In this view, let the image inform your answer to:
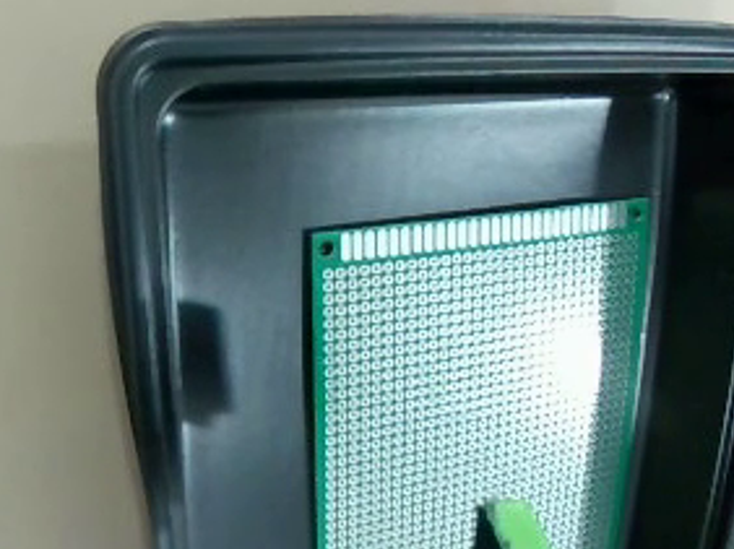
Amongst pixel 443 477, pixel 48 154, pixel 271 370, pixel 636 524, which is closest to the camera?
pixel 48 154

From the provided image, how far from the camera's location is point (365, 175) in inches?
6.98

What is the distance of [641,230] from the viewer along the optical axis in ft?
0.69

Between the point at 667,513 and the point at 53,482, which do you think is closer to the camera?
the point at 53,482

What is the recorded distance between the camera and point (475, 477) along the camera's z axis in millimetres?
209

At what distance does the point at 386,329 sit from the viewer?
0.19 meters

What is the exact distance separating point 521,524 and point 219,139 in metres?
0.08

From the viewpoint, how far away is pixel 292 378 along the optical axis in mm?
183

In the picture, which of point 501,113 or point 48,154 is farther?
point 501,113

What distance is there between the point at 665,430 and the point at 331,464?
0.271 feet

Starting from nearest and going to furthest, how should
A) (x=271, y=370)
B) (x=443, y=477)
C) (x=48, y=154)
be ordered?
(x=48, y=154)
(x=271, y=370)
(x=443, y=477)

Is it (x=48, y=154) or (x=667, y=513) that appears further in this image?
(x=667, y=513)

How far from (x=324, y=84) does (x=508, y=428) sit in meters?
0.09

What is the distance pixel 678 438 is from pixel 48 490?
141 millimetres

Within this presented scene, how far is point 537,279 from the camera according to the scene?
0.660ft

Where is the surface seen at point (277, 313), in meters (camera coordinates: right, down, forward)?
(-0.017, 0.007, 0.178)

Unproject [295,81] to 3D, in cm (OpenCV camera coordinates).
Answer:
(-1.1, -3.0, 14.4)

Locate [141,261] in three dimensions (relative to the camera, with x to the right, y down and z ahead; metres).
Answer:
(-0.033, -0.002, 0.136)

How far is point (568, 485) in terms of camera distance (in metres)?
0.22

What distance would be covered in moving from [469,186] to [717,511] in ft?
0.32

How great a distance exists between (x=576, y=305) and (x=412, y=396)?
0.04m

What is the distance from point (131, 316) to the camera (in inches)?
5.41

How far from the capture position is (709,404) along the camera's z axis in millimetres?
203
